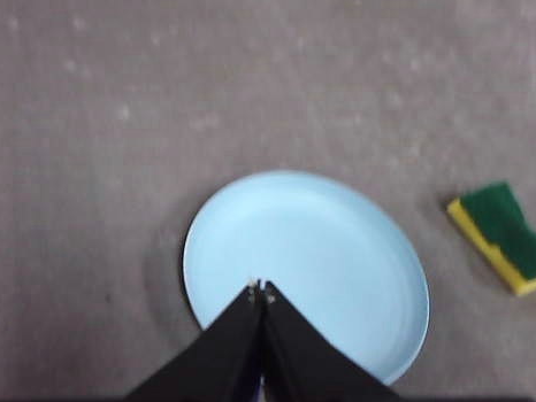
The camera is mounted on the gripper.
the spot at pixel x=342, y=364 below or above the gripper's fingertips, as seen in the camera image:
Below
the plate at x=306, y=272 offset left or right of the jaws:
Right by 3.8 centimeters
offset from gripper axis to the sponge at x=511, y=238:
Right by 22.9 centimeters; down by 13.4 centimeters
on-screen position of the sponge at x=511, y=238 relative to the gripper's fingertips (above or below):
Above
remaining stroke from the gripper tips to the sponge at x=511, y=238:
32.0 centimeters
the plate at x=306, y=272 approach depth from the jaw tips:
27.0 centimeters
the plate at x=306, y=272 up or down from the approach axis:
Down
